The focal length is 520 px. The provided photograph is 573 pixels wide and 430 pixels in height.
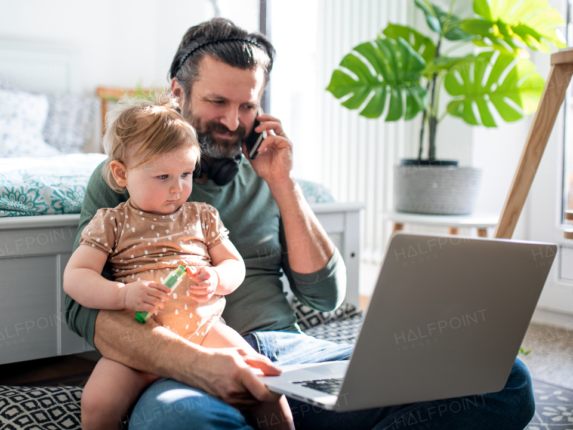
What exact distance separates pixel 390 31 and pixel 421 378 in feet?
5.97

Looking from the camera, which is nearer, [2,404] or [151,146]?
[151,146]

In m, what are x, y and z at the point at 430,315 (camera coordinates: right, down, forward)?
(0.20, 0.14, 0.73)

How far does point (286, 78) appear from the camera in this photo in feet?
11.7

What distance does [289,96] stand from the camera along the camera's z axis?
3.64 metres

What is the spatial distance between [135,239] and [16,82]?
102 inches

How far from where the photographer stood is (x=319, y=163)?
3.57 meters

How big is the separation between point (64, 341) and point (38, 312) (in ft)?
0.31

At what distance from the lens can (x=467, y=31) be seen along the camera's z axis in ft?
6.71

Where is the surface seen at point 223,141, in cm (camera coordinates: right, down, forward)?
(-14, -16, 116)

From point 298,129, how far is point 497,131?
4.61 feet

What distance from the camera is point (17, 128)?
2.50 meters

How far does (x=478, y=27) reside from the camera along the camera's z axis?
2025mm

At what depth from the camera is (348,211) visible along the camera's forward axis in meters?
1.76

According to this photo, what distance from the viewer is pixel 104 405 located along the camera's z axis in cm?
79

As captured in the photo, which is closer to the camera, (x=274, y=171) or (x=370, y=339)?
(x=370, y=339)

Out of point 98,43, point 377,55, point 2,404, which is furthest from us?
point 98,43

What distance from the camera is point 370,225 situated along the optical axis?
3.26 m

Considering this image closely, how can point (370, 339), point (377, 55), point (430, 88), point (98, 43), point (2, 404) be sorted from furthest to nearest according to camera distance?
point (98, 43)
point (430, 88)
point (377, 55)
point (2, 404)
point (370, 339)

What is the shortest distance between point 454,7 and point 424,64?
727 millimetres

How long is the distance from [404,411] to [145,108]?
69 cm

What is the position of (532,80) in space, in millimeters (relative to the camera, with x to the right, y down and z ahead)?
(954, -521, 2101)

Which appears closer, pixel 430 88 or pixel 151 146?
pixel 151 146
